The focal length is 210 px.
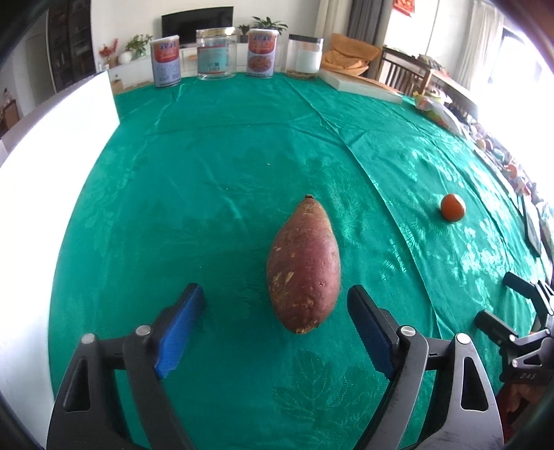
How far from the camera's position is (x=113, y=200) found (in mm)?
157

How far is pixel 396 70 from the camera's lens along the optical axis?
1.49 metres

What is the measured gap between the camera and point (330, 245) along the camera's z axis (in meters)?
0.11

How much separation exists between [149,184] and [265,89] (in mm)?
292

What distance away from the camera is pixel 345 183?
19.4 cm

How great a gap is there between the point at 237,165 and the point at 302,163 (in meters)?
0.06

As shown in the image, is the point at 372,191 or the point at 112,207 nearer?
the point at 112,207

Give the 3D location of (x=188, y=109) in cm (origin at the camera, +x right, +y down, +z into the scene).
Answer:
(-13.1, -18.3, 27.0)

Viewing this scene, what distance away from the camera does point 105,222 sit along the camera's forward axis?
0.467ft

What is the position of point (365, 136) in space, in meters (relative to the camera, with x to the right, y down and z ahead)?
(0.129, -0.131, 0.262)

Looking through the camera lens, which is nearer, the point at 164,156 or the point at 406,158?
the point at 164,156

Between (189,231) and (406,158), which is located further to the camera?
(406,158)

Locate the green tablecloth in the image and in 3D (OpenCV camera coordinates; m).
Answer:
[225,166], at (-0.046, -0.059, 0.192)

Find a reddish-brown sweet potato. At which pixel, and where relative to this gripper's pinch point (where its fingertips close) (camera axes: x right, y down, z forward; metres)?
[304, 268], offset (0.014, -0.017, -0.035)

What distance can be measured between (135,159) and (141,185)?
0.168ft

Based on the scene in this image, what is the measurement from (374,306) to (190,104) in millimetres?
356

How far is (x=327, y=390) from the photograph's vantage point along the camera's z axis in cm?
9.3

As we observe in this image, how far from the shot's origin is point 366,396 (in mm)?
90

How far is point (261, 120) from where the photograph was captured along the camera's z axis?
0.25 meters
